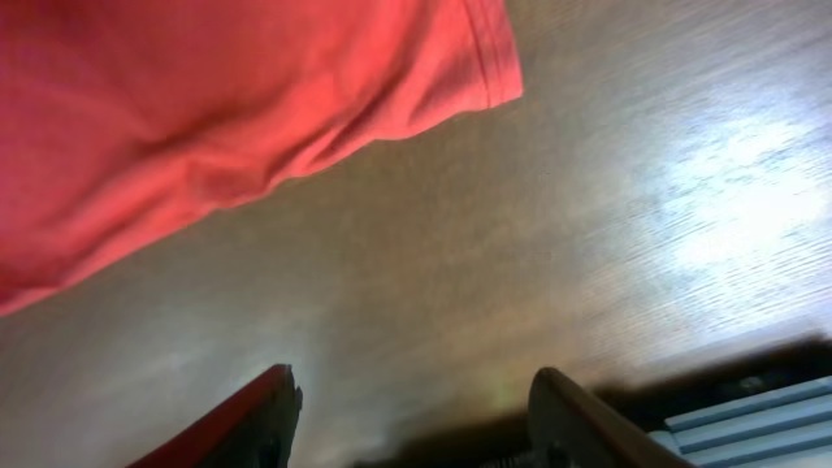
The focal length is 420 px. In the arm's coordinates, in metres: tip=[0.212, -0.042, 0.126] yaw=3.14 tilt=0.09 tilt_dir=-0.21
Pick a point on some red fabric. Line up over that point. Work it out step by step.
Red fabric: at (180, 102)
Spot straight below the gripper: (437, 195)
Gap right in the image ≈ -0.131 m
Gap up in the image ≈ 0.046 m
Image right, in the arm's axes = (cos(yaw), sin(yaw)) = (cos(3.14), sin(3.14)) = (-1.000, 0.002)
Image up, in the arm's axes = (-sin(yaw), cos(yaw)) = (-0.002, -1.000)
Move = gap right × image right + gap up × image up = -0.131 × (-1.000, 0.002) + 0.046 × (-0.002, -1.000) = (0.131, -0.046) m
New position = tip + move = (0.212, -0.042) + (0.131, -0.046) = (0.343, -0.088) m
Distance to move = √(0.131² + (-0.046)²) = 0.139 m
Lined up to begin with (within 0.02 m)? 0.139 ≥ 0.02, so no
